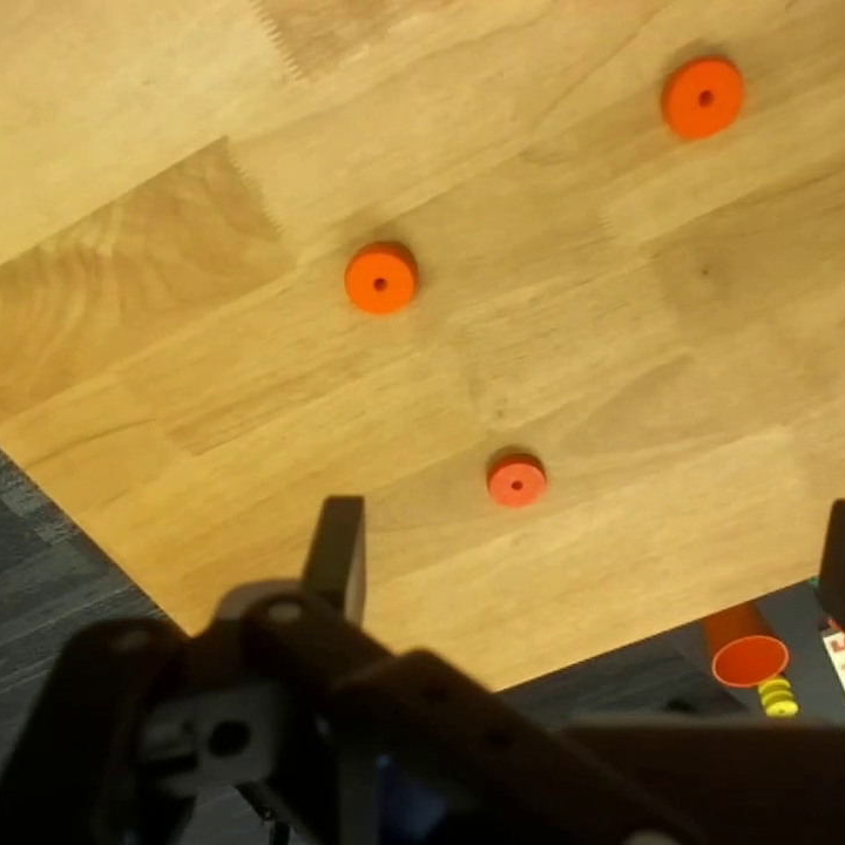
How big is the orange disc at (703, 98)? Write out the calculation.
Physical span ≈ 3.6 cm
Endpoints: (686, 64), (719, 130)
Apparent span = sqrt((719 - 686)^2 + (130 - 64)^2) = 74 px
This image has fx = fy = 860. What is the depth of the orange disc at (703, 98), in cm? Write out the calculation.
Depth = focal length * physical span / apparent span = 860 * 3.6 / 74 = 41.8 cm
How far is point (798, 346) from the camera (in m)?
0.51
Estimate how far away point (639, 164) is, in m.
0.44
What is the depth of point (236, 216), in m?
0.45
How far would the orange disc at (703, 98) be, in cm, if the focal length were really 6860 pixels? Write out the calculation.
Depth = focal length * physical span / apparent span = 6860 * 3.6 / 74 = 333.7 cm
